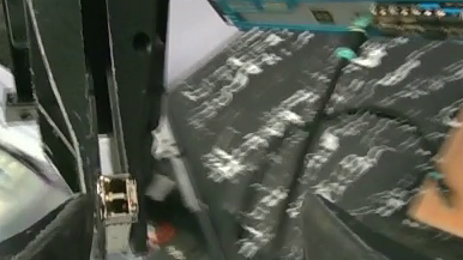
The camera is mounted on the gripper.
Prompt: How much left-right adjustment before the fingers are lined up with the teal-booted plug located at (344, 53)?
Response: 9.5 cm to the right

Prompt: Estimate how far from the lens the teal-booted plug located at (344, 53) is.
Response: 31.0 cm

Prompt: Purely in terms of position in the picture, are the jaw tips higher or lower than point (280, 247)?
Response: higher

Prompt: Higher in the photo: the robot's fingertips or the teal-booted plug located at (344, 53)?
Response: the teal-booted plug located at (344, 53)

